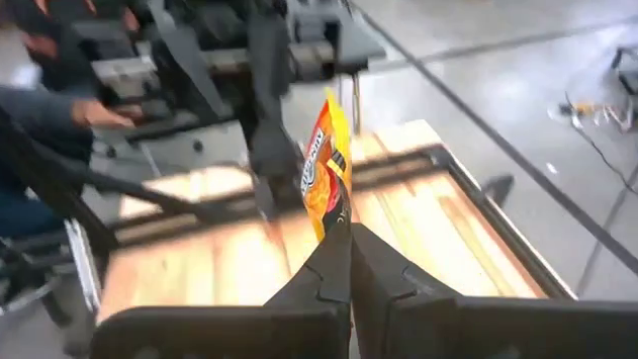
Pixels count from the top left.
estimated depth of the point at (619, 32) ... 3041mm.
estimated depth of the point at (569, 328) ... 35mm.
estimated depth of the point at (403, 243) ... 607mm.
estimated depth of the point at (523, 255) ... 562mm.
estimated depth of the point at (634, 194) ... 1712mm.
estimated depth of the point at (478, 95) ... 2489mm.
